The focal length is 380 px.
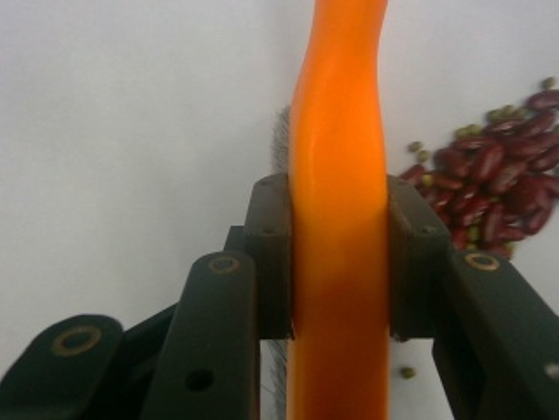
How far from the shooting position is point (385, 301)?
0.08 meters

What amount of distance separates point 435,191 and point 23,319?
0.18 metres

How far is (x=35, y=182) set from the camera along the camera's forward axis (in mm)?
172

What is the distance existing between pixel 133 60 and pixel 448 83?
0.13 m

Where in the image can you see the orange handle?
[338, 175]

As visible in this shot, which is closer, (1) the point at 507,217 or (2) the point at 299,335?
(2) the point at 299,335

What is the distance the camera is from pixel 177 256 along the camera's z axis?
15.9 cm

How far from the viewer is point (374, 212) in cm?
8.2

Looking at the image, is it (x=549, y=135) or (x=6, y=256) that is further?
(x=6, y=256)

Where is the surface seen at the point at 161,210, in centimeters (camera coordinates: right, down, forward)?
(-4.9, 0.0, 16.1)

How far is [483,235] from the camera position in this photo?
0.13 m

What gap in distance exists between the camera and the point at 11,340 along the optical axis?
17.0cm

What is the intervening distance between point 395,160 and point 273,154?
0.159 feet

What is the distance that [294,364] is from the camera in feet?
0.28

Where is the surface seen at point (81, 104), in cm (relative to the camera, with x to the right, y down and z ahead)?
(-8.6, -4.6, 17.0)

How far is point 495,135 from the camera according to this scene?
13.8cm

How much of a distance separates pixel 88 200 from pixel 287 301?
0.12 metres

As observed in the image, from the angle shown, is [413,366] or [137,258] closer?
[413,366]
